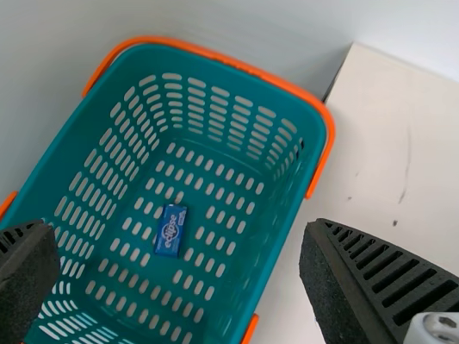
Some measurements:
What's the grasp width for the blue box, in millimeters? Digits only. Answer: 36
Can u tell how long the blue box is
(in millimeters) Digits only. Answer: 77
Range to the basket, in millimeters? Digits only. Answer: 538
